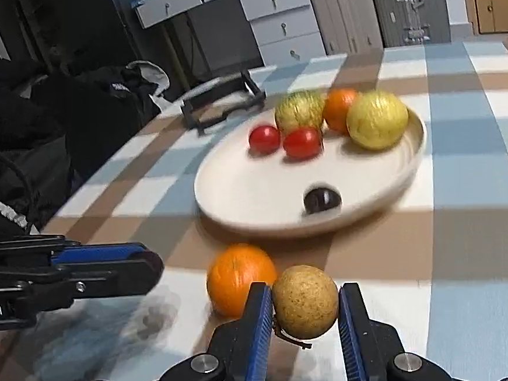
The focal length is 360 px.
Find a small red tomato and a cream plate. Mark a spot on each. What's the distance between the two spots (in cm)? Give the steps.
Small red tomato: at (304, 143), depth ≈ 31.9 cm
Cream plate: at (249, 193), depth ≈ 31.7 cm
Offset across the image ≈ 6.6 cm
Depth offset = 31.9 - 31.7 = 0.2 cm
Straight-line distance = √(offset across the image² + depth offset²) = √(6.6² + 0.2²) = 6.6 cm
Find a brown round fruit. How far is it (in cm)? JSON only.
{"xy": [304, 290], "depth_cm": 11.5}
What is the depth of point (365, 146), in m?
0.31
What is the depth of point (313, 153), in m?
0.32
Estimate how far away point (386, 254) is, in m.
0.22
